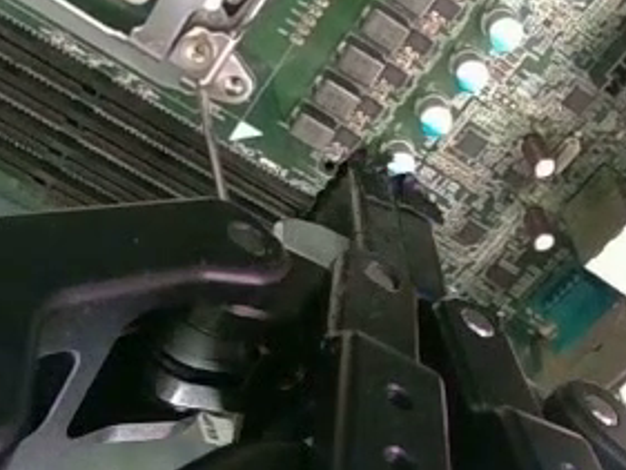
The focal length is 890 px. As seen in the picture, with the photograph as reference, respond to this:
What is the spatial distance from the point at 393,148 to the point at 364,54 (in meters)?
0.03

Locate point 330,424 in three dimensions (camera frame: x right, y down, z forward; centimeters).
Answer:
(0.2, 1.8, 8.4)

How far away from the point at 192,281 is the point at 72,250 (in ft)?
0.05

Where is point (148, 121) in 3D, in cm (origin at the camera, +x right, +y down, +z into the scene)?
(-4.2, -2.9, 22.6)

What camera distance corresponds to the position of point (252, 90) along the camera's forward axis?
0.728ft

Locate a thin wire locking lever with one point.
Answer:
(210, 132)

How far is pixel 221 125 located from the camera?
0.23 metres

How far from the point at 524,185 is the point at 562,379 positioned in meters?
0.05

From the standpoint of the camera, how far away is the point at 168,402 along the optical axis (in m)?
0.11

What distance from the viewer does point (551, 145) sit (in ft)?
0.74

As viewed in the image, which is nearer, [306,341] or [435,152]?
[306,341]

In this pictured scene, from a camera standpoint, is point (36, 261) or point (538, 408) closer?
point (36, 261)

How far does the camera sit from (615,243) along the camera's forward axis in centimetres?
20.8

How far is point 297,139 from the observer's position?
0.23 m

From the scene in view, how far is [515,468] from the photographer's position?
91mm

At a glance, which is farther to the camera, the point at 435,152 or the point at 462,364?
the point at 435,152

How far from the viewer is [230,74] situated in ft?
0.72

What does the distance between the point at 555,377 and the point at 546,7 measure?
0.323ft
